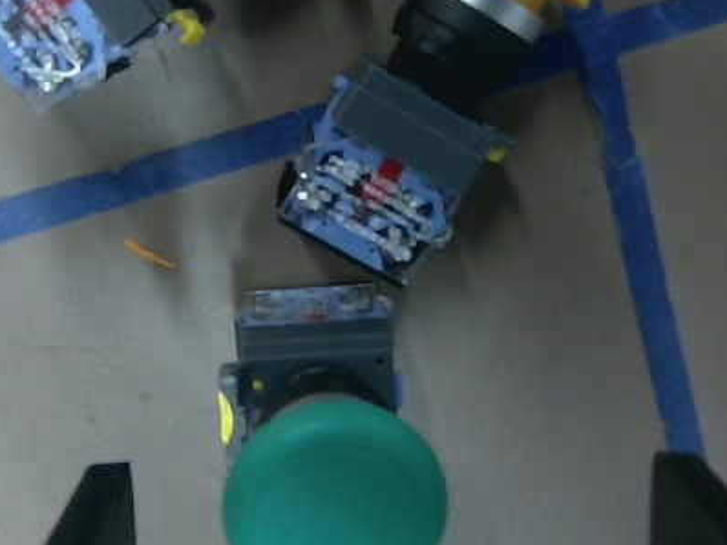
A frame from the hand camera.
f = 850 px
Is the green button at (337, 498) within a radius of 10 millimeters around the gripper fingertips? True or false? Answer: false
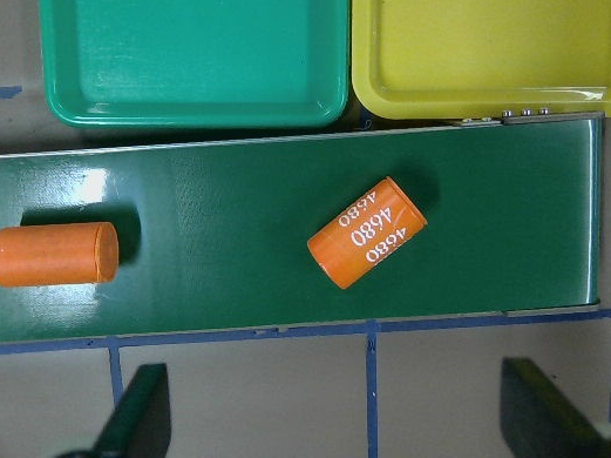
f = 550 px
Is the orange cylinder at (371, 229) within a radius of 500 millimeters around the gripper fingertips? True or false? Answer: true
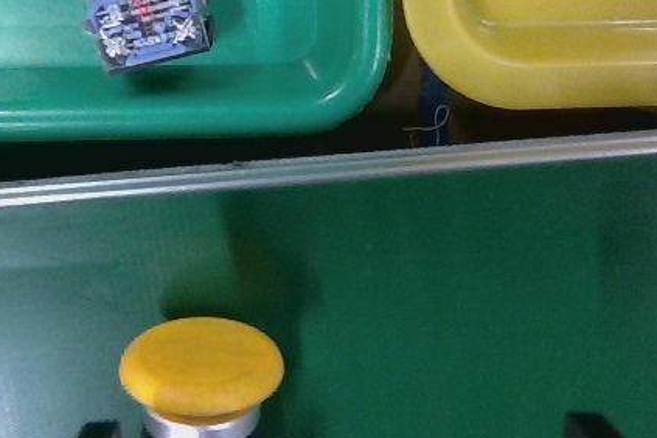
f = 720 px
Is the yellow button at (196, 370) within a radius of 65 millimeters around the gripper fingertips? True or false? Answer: true
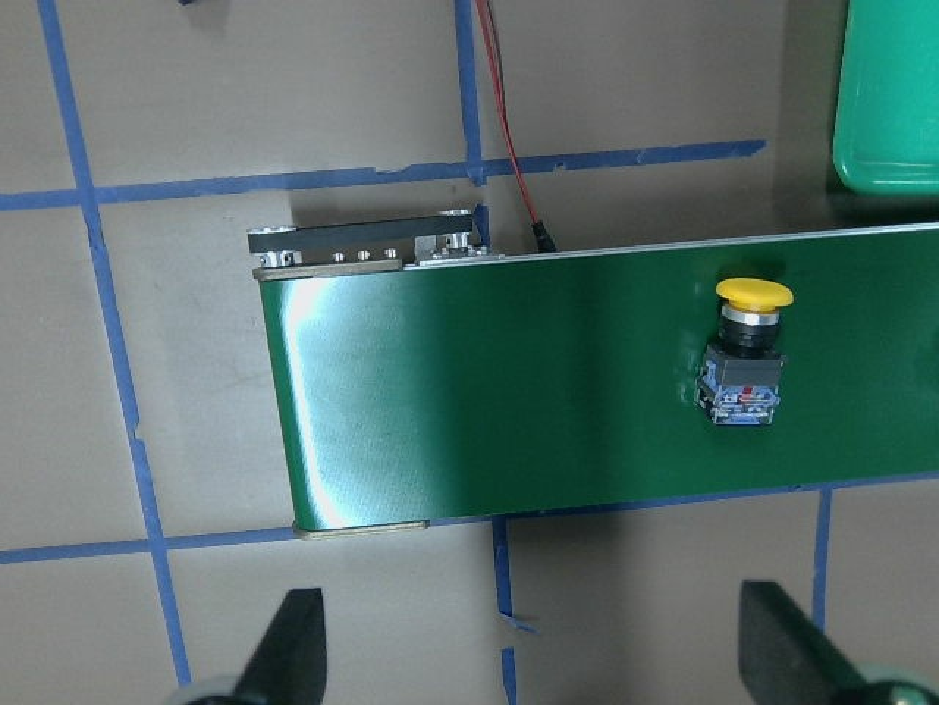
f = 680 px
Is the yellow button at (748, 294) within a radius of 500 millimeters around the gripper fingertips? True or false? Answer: true
